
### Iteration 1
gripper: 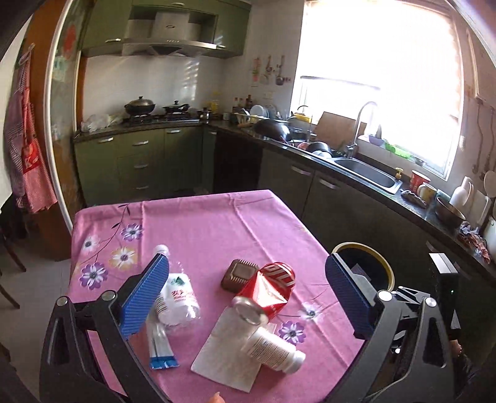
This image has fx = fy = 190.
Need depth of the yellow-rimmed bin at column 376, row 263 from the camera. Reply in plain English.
Looking through the camera, the yellow-rimmed bin at column 376, row 263 is about 50.3 cm away.
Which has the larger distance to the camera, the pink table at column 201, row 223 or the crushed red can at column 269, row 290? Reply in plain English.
Of the two, the pink table at column 201, row 223 and the crushed red can at column 269, row 290, the farther is the pink table.

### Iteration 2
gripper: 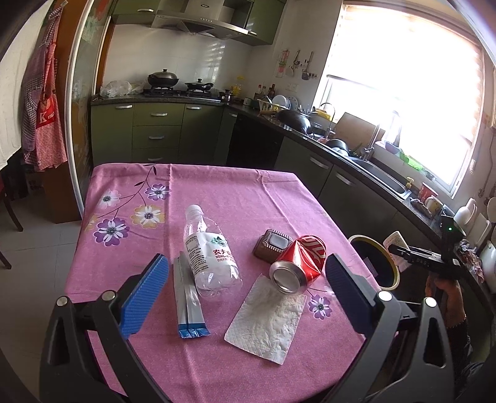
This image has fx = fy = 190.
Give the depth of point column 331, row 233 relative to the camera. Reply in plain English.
The camera is separated from point column 331, row 233 by 45.2 cm.
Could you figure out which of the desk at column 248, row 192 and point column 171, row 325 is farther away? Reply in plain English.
Checking the desk at column 248, row 192 against point column 171, row 325, the farther from the camera turns out to be the desk at column 248, row 192.
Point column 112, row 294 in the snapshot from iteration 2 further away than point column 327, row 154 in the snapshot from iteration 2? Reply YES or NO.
NO.

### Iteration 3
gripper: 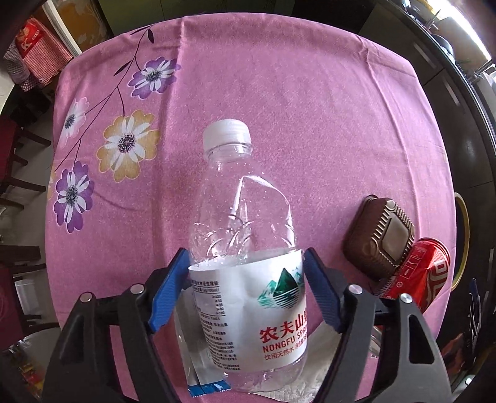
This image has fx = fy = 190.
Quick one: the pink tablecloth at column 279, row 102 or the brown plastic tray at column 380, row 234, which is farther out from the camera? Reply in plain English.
Of the two, the brown plastic tray at column 380, row 234 and the pink tablecloth at column 279, row 102, the farther is the pink tablecloth.
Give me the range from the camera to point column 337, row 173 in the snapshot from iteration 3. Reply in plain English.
The estimated depth of point column 337, row 173 in the snapshot from iteration 3 from the camera is 15.7 cm.
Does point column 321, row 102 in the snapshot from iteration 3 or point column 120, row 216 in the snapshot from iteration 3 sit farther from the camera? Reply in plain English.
Ranking point column 321, row 102 in the snapshot from iteration 3 and point column 120, row 216 in the snapshot from iteration 3 by depth, the farther comes out as point column 321, row 102 in the snapshot from iteration 3.
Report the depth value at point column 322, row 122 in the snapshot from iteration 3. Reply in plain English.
The picture puts point column 322, row 122 in the snapshot from iteration 3 at a depth of 16.3 cm.
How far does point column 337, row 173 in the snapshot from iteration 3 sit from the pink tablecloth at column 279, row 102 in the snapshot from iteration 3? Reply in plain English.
Measured point to point, the pink tablecloth at column 279, row 102 in the snapshot from iteration 3 and point column 337, row 173 in the snapshot from iteration 3 are 8.6 cm apart.
